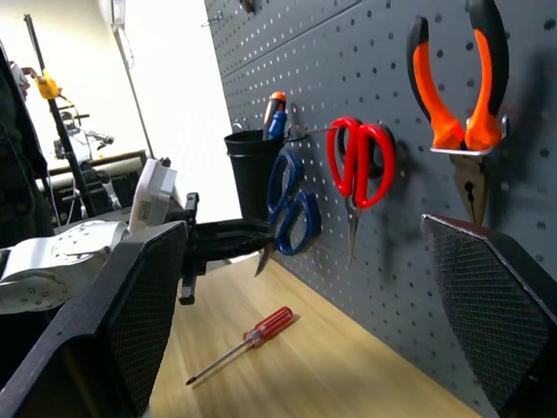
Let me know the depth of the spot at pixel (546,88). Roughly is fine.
About 0.19 m

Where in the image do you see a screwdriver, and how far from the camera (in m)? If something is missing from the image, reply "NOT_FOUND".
(248,339), 0.50 m

